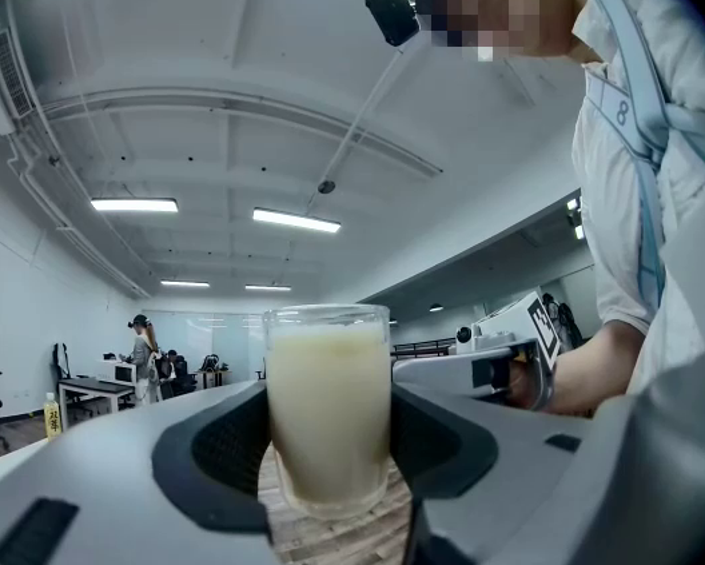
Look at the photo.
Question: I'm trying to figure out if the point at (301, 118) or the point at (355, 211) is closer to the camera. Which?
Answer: the point at (301, 118)

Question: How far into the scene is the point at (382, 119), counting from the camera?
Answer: 1.9 metres

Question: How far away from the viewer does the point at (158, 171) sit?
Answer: 1.9 metres

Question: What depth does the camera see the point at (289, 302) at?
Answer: 6.0 metres

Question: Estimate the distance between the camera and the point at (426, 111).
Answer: 1.9 metres

